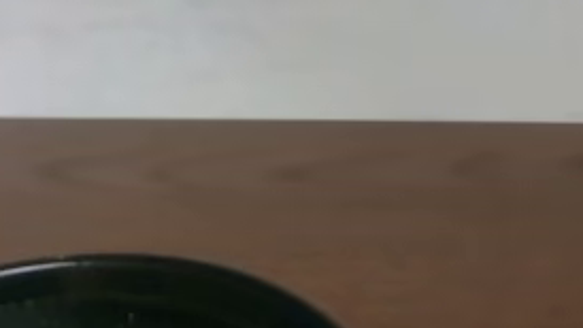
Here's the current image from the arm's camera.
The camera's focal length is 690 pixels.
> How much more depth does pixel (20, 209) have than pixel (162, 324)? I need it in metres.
0.143 m
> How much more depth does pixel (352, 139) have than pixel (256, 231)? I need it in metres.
0.117 m
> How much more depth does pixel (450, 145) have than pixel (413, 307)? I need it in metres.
0.182 m
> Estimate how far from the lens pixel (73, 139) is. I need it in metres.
0.636 m
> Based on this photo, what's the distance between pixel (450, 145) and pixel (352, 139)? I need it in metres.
0.083 m
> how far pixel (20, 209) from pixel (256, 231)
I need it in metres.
0.178 m
